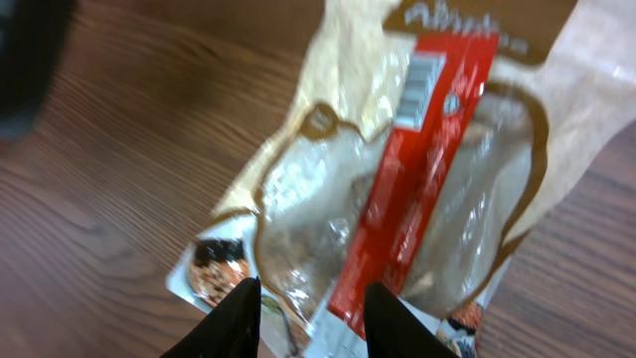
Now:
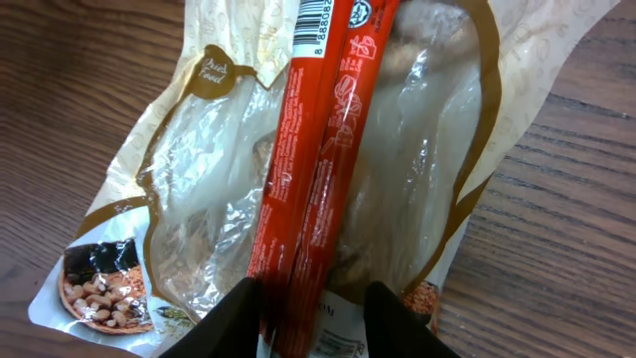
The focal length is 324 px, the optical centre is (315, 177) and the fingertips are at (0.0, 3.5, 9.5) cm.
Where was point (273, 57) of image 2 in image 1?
[374, 119]
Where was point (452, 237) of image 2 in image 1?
[497, 271]
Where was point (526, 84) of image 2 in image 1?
[567, 162]
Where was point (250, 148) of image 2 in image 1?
[347, 183]
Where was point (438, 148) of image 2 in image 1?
[493, 202]
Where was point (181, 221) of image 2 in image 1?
[284, 230]
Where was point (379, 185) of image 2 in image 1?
[446, 224]
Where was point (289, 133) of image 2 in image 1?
[387, 180]
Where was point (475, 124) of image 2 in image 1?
[523, 187]
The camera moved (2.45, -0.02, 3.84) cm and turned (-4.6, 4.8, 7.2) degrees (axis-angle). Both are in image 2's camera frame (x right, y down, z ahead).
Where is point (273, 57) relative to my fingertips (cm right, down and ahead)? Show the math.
Match in image 1: (374, 119)
Lens distortion: small
With the camera's turn undone = (374, 119) rotated by (4.6, -4.8, -7.2) degrees = (338, 87)
Shift in x = 338 - 273 = 65 px
Pixels from centre = 338 - 315 = 23 px
Depth = (focal length * move right - pixels from centre * move ahead) / shift = (324 * 2.45 - 23 * 3.84) / 65 = (793.8 - 88.32) / 65 = 705.48 / 65 = 10.9 cm
Right of the camera = (x - centre x) * depth / focal length = (273 - 315) * 10.9 / 324 = -1.4 cm
Down from the camera = (y - centre y) * depth / focal length = (57 - 177) * 10.9 / 324 = -4.0 cm
From the fingertips = (right, down, depth) - fingertips = (-1.4, -4.0, 10.9) - (0.0, 3.5, 9.5) = (-1.4, -7.5, 1.4) cm
Between the fingers? no
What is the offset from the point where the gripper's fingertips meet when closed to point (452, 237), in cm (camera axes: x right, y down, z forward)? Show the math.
Match in image 1: (497, 271)
Lens distortion: small, but there's too little parallax to triangulate reliably
Depth ≈ 10.4 cm
Right of the camera = (x - centre x) * depth / focal length = (452 - 315) * 10.4 / 324 = 4.4 cm
Down from the camera = (y - centre y) * depth / focal length = (237 - 177) * 10.4 / 324 = 1.9 cm
From the fingertips = (right, down, depth) - fingertips = (4.4, 1.9, 10.4) - (0.0, 3.5, 9.5) = (4.4, -1.6, 0.9) cm
Between the fingers? no
